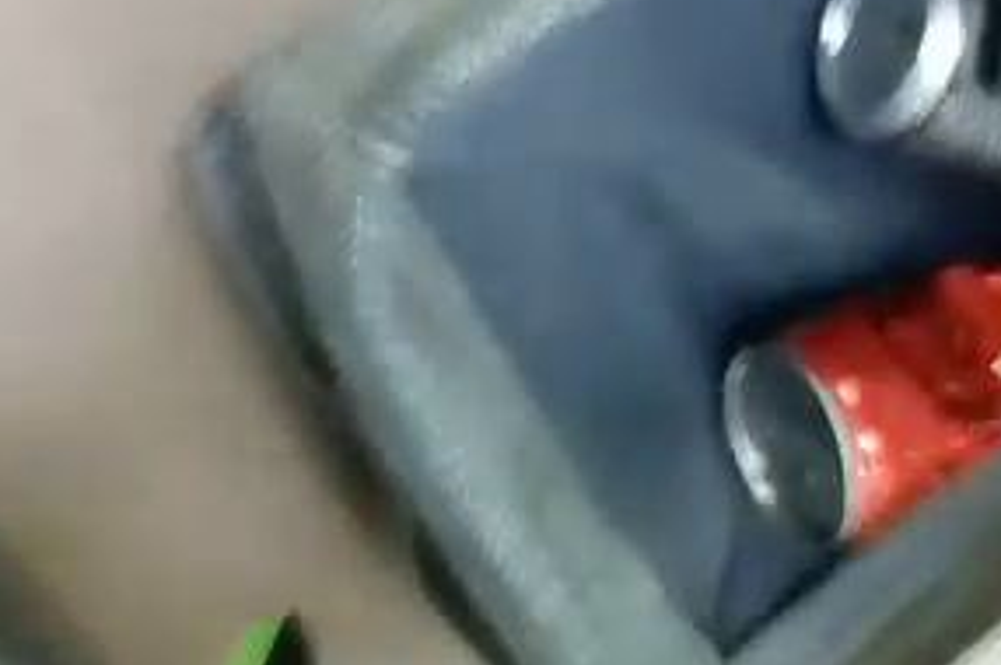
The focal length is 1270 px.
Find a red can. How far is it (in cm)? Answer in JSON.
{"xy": [897, 390], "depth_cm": 28.3}
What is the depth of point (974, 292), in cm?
31.0
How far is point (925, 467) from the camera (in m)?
0.286
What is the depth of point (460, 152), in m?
0.282
